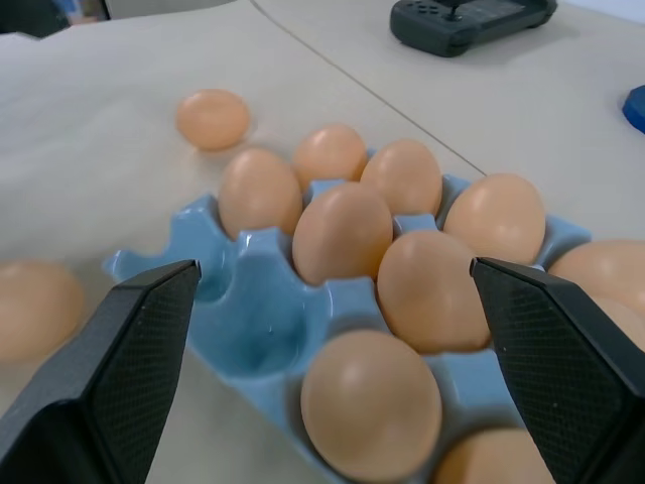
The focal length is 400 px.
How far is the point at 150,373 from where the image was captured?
71 mm

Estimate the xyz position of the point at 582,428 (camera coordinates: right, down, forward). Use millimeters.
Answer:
(42, 30, 63)

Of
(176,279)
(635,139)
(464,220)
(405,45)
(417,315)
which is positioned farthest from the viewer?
(405,45)

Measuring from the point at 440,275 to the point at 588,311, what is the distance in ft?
0.21

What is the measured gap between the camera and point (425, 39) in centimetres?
39.6

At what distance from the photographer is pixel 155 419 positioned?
73 millimetres

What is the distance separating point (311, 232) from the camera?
159mm

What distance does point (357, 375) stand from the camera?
0.357ft

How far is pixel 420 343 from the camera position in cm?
13.0

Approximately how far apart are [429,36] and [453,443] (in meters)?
0.39

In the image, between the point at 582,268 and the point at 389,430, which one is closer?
the point at 389,430

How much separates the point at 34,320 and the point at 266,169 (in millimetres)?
111

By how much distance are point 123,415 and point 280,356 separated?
0.310 feet

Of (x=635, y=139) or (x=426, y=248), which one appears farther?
(x=635, y=139)

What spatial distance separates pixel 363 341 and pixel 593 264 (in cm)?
9.3

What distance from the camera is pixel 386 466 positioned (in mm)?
104

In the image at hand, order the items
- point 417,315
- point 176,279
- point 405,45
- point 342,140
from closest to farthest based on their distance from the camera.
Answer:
point 176,279 < point 417,315 < point 342,140 < point 405,45

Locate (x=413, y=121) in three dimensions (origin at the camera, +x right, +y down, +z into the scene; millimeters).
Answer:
(76, -95, 314)

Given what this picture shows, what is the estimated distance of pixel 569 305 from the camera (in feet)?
0.23

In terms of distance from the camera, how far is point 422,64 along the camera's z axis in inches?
15.28

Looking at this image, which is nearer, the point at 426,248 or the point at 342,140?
the point at 426,248

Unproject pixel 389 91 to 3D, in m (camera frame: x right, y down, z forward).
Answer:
(0.063, -0.131, 0.347)

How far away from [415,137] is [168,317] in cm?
24.5
